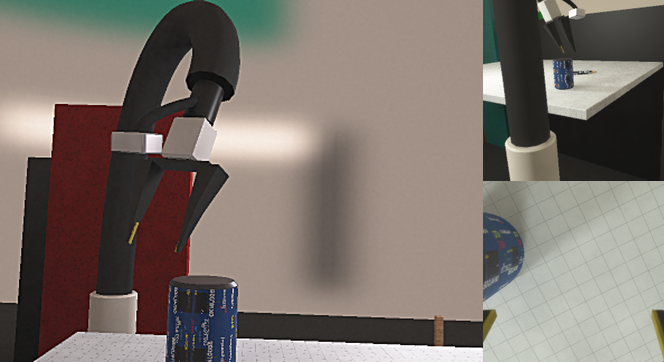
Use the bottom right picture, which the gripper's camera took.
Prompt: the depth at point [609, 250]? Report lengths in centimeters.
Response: I'd say 24.4 centimeters.

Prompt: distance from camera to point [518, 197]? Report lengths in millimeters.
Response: 238 millimeters, roughly.

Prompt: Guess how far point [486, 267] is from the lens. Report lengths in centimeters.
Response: Roughly 14.2 centimeters from the viewpoint.

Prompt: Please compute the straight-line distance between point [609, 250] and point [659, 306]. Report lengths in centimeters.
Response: Roughly 7.9 centimeters.

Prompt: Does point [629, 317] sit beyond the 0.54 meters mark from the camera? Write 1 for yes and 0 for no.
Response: 0

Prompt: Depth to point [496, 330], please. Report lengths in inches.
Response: Around 10.2 inches.

